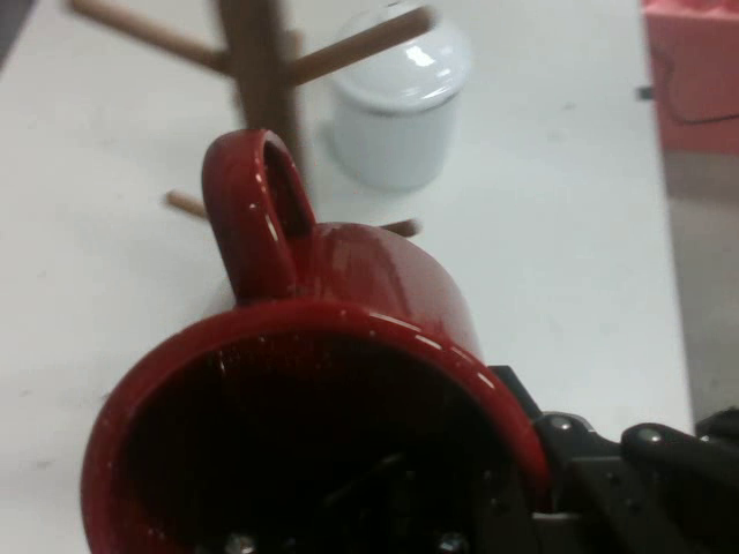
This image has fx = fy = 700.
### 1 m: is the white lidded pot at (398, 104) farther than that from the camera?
nope

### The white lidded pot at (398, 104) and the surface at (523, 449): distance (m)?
~0.40 m

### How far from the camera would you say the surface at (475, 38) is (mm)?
~699 mm

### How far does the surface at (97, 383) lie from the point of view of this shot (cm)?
~50 cm

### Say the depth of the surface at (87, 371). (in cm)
~51 cm

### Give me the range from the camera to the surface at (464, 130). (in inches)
~25 in

